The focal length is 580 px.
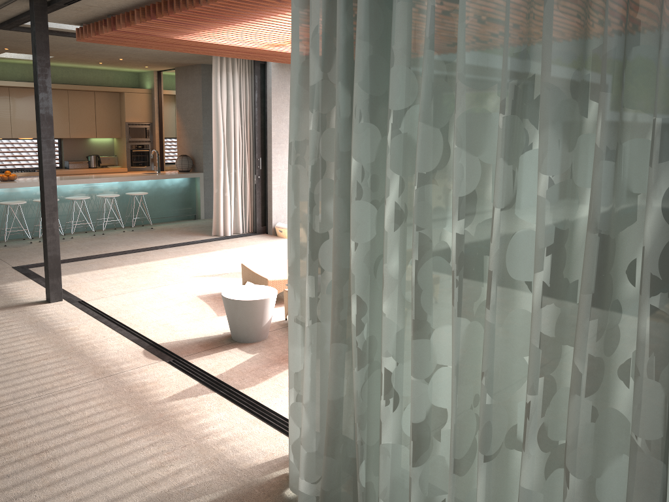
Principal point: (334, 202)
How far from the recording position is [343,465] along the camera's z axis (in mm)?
2585

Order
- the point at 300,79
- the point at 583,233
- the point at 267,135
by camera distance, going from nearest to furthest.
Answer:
the point at 583,233
the point at 300,79
the point at 267,135

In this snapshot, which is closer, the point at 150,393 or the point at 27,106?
the point at 150,393

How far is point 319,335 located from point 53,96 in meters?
10.5

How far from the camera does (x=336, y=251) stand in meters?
2.41

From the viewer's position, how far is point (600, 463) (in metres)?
1.74

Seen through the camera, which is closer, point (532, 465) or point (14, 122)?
point (532, 465)

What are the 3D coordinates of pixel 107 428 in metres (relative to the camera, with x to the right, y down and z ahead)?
(-1.33, 1.33, 3.39)

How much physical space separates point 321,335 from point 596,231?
4.48 ft

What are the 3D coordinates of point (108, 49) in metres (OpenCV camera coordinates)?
(-3.50, -2.37, 8.93)

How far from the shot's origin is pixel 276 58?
8.37m

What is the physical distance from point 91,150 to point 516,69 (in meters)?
11.9

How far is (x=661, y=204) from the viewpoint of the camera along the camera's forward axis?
4.96 ft

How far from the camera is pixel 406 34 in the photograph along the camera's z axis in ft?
6.96

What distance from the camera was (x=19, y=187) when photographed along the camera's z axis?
29.7 ft

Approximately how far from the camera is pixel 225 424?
3.45 metres

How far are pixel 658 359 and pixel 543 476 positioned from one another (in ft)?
1.91

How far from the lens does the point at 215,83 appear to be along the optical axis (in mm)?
9168

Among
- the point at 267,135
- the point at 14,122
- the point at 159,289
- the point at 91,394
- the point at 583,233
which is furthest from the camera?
the point at 14,122

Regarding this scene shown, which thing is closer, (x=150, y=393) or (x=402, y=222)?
(x=402, y=222)

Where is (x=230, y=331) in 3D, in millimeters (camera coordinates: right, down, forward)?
(-917, 1136, 5079)

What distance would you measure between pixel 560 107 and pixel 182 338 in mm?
4036

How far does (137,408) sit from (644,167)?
10.6 feet
